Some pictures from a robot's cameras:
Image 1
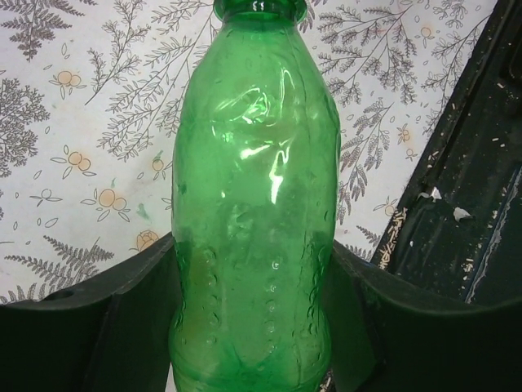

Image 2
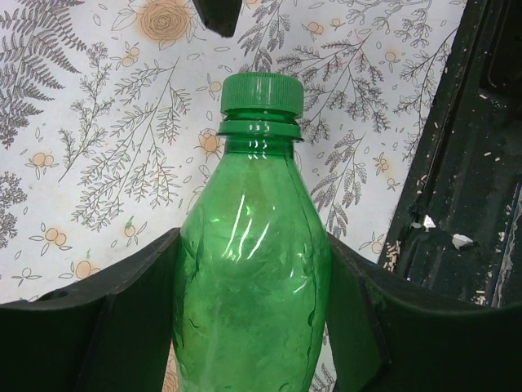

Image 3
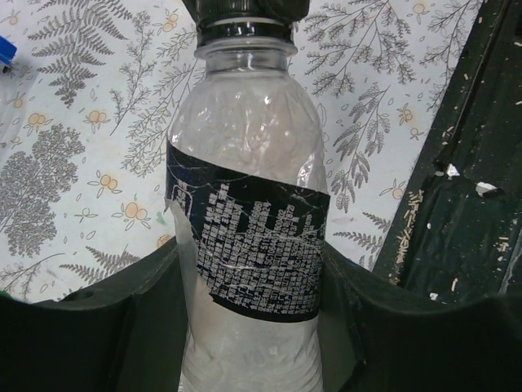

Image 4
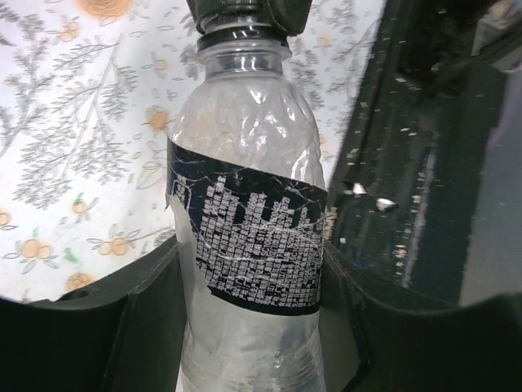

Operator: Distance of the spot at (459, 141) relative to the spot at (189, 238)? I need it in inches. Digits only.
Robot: 12.0
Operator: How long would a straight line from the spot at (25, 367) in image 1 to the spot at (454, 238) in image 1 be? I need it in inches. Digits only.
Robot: 11.6
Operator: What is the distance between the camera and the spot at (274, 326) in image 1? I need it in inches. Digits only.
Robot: 3.7
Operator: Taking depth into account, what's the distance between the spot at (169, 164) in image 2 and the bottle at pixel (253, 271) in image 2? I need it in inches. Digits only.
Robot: 6.7
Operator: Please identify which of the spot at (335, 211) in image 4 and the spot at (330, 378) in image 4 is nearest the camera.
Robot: spot at (330, 378) in image 4
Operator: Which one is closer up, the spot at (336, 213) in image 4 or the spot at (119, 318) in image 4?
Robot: spot at (119, 318) in image 4
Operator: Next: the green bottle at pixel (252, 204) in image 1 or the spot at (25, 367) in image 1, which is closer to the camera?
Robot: spot at (25, 367) in image 1
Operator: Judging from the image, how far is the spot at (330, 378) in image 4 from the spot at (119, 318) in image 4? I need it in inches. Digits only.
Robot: 2.8
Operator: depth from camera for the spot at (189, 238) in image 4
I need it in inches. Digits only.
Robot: 3.8
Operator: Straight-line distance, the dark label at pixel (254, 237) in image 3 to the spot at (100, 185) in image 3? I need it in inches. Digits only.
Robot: 9.0
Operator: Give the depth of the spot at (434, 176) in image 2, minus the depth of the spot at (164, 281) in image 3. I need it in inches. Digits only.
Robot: 6.2
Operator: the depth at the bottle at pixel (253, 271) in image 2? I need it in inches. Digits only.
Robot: 3.8
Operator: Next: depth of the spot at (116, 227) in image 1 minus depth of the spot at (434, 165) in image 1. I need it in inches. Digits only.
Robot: -1.6
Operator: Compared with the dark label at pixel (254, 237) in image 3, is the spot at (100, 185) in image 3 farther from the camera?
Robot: yes
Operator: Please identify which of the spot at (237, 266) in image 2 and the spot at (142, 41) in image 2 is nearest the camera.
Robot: spot at (237, 266) in image 2
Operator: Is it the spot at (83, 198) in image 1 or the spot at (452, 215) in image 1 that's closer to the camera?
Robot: spot at (83, 198) in image 1
